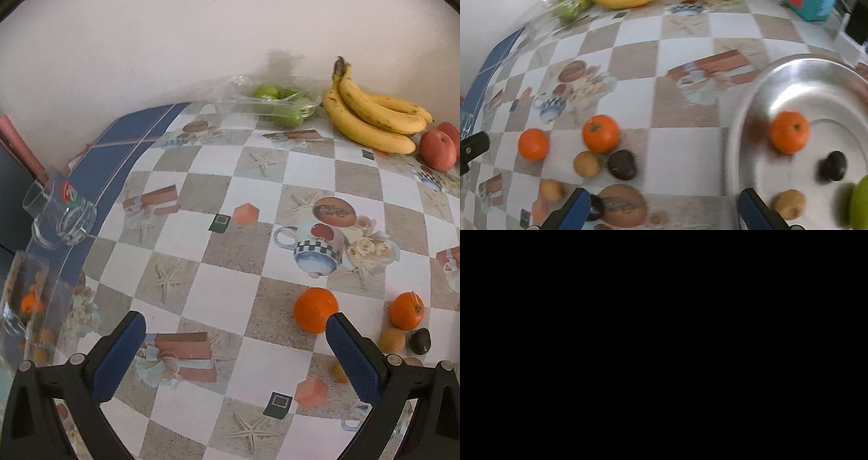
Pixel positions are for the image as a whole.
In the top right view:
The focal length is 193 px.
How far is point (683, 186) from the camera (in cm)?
15.7
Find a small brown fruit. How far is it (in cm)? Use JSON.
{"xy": [551, 190], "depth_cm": 16.2}
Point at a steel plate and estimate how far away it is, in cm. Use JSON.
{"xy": [821, 84], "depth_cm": 14.9}
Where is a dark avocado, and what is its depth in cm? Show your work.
Pixel: (622, 165)
Opposite edges: (617, 151), (627, 181)
Apparent span = sqrt((627 - 617)**2 + (181 - 151)**2) = 32 px
True span ~ 2.7 cm
Depth = focal length * true span / apparent span = 193 * 2.7 / 32 = 16.3 cm
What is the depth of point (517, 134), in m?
0.232
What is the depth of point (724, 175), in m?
0.154
